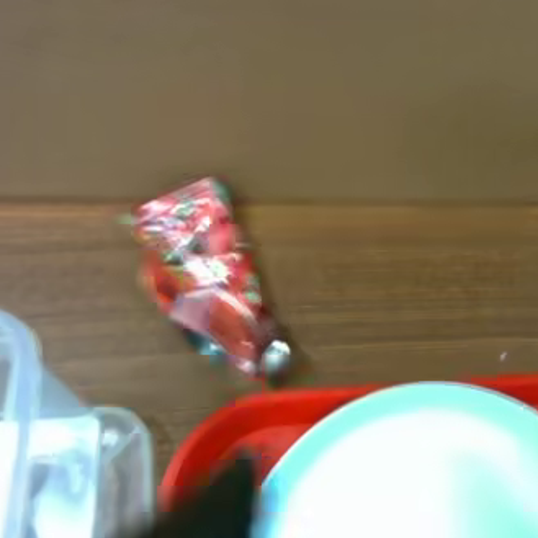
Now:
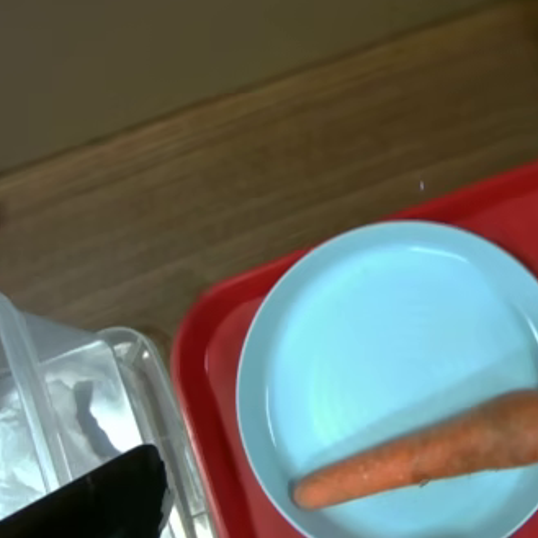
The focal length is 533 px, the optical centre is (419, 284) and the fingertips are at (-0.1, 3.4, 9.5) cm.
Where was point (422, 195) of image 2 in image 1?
[502, 365]
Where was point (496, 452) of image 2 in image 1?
out of view
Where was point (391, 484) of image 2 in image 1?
out of view
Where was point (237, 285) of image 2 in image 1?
[279, 402]
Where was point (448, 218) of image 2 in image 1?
[529, 399]
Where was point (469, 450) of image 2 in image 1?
out of view
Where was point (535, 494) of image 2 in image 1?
out of view
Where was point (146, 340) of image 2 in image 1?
[144, 435]
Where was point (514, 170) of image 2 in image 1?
out of view
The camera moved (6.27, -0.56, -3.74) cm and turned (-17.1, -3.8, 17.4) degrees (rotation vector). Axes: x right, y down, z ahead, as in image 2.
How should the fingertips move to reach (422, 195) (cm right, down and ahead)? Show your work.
In image 1: (502, 365)
Lens distortion: small
Corrected for the turn = (502, 365) rotated by (17.1, 3.8, -17.4) degrees = (536, 172)
Disparity in x = 536 - 422 = 114 px
Pixels from centre = 536 - 419 = 117 px
Depth = (focal length × move right - pixels from centre × move ahead) / disparity = (533 × 6.27 - 117 × (-3.74)) / 114 = (3341.91 - (-437.58)) / 114 = 3779.49 / 114 = 33.2 cm
Right of the camera = (x - centre x) × depth / focal length = (422 - 419) × 33.2 / 533 = 0.2 cm
Down from the camera = (y - centre y) × depth / focal length = (195 - 284) × 33.2 / 533 = -5.5 cm
From the fingertips = (right, down, depth) - fingertips = (0.2, -5.5, 33.2) - (-0.1, 3.4, 9.5) = (0.3, -8.9, 23.7) cm
Between the fingers? no
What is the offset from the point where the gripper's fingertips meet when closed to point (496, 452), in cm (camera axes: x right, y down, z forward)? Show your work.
In image 1: out of view, so can't triangulate
Depth by eye ≈ 26.4 cm
Right of the camera = (x - centre x) × depth / focal length = (496 - 419) × 26.4 / 533 = 3.8 cm
Down from the camera = (y - centre y) × depth / focal length = (452 - 284) × 26.4 / 533 = 8.3 cm
From the fingertips = (right, down, depth) - fingertips = (3.8, 8.3, 26.4) - (-0.1, 3.4, 9.5) = (3.9, 4.9, 16.9) cm
Between the fingers? no
